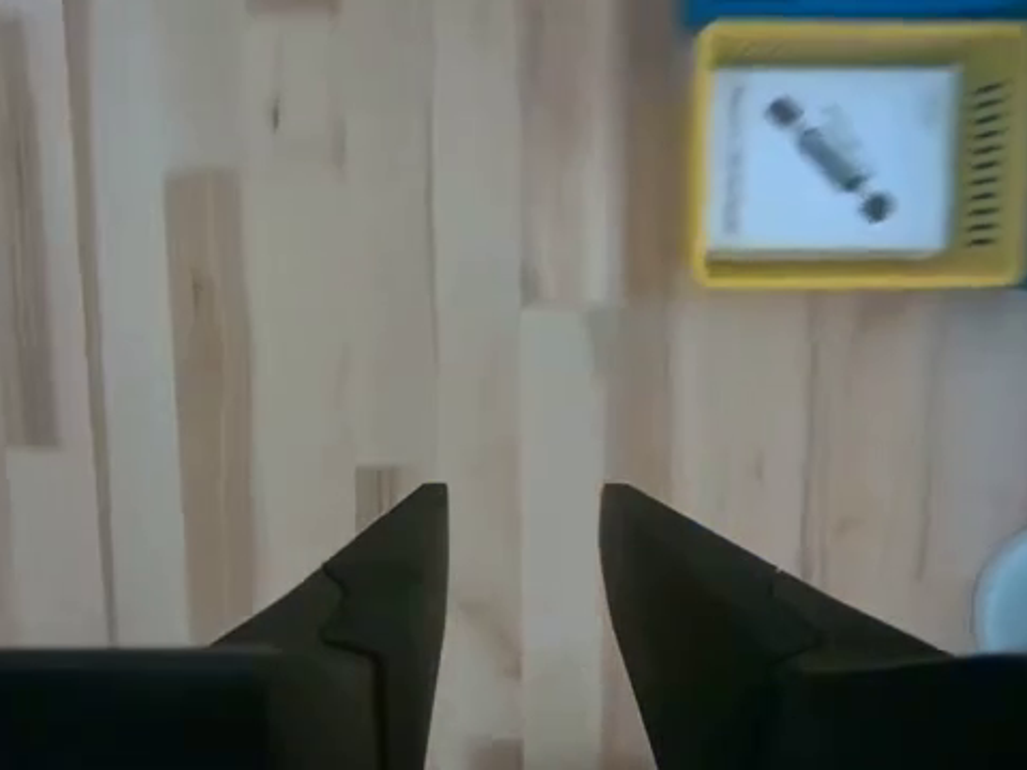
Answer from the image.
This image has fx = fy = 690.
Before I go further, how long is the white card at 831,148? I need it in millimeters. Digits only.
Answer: 117
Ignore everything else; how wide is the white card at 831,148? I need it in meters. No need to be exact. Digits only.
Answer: 0.08
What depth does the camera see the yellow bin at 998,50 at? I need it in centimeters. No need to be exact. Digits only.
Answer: 31
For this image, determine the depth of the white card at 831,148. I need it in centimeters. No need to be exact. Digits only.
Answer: 32
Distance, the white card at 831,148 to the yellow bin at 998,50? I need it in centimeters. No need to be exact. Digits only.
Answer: 8
